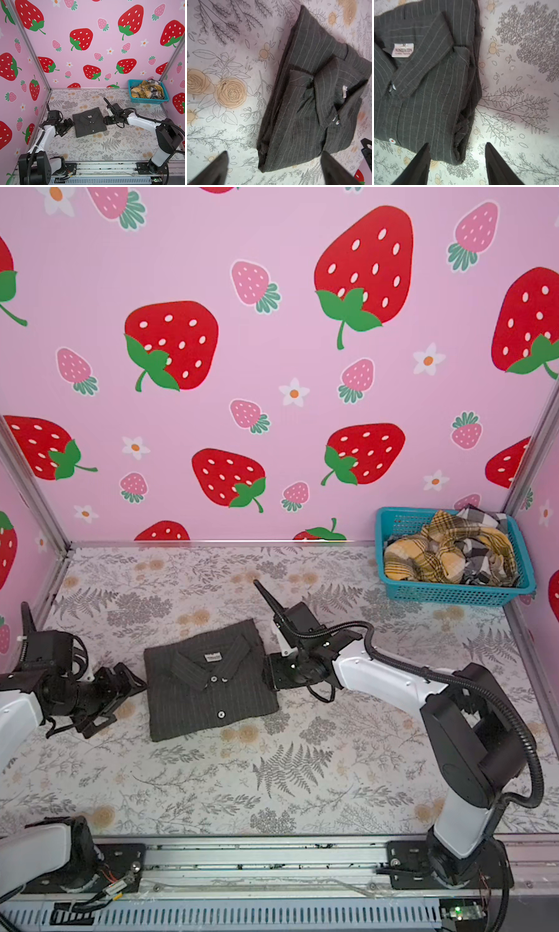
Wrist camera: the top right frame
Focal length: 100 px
| fingertip-to-white label @ (402, 49) displacement | 8.4 cm left, 6.7 cm up and 11.1 cm forward |
| fingertip-to-pale button @ (392, 140) distance | 12.8 cm |
